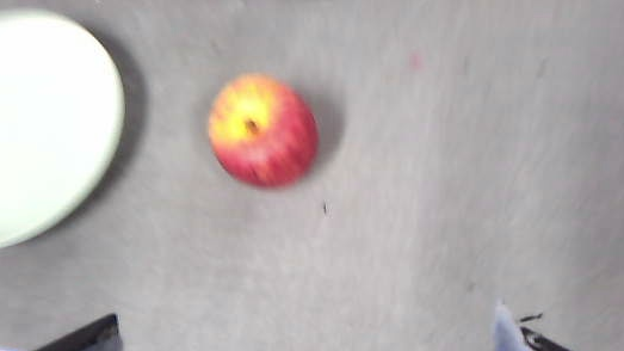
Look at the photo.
(1) Looking through the gripper camera, what's the vertical distance between the gripper's aim line and the red apple @ [261, 128], in centimetres?
Solution: up 0.7
(2) How far does the TCP still need to travel forward to reach the level of the red apple @ [261, 128], in centimetres? Digits only.
Solution: 22.4
(3) how far ahead along the gripper direction is the green plate @ [7, 123]
[centimetres] Digits only.
Solution: 32.4
(4) The green plate @ [7, 123] sideways from the fingers: how far, in centimetres?
Solution: left 24.7
